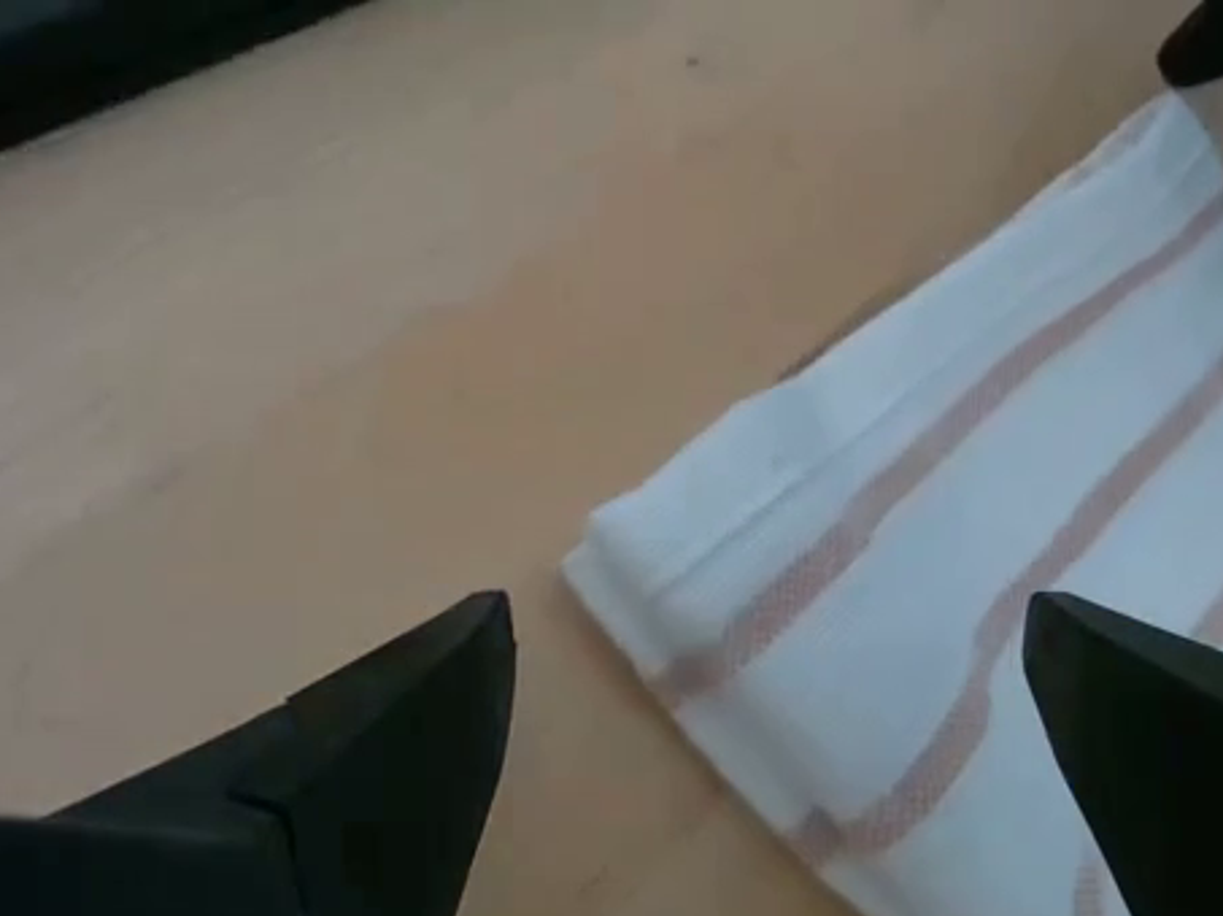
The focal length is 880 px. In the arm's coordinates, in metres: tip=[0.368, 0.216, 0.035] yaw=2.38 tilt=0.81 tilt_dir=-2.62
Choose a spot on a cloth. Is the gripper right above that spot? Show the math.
Cloth: at (1113, 428)
Spot straight below the gripper: (709, 690)
Gap right in the image: about 0.088 m
Gap up in the image: about 0.059 m
Image right, in the arm's axes = (cos(yaw), sin(yaw)) = (cos(2.38), sin(2.38)) = (-0.724, 0.690)
Image up, in the arm's axes = (-sin(yaw), cos(yaw)) = (-0.690, -0.724)
Move = gap right * image right + gap up * image up = 0.088 * (-0.724, 0.690) + 0.059 * (-0.690, -0.724) = (-0.104, 0.018) m
Target = tip + move = (0.368, 0.216) + (-0.104, 0.018) = (0.264, 0.234) m
Length of the move = sqrt((-0.104)^2 + 0.018^2) = 0.106 m
Lined up (within 0.02 m)? 0.106 >= 0.02, so no
